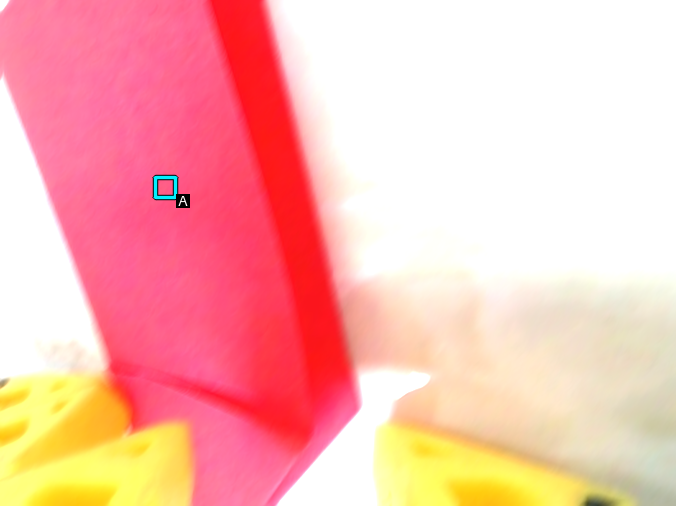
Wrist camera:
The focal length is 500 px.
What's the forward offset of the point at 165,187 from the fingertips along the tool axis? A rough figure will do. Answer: Counting only the direction the gripper points, the point at 165,187 is ahead of the jaw tips by 0.03 m.
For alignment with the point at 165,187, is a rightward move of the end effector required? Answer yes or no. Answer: No
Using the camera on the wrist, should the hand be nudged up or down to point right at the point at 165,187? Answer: In image space, the end effector points at the point at 165,187 after moving up.
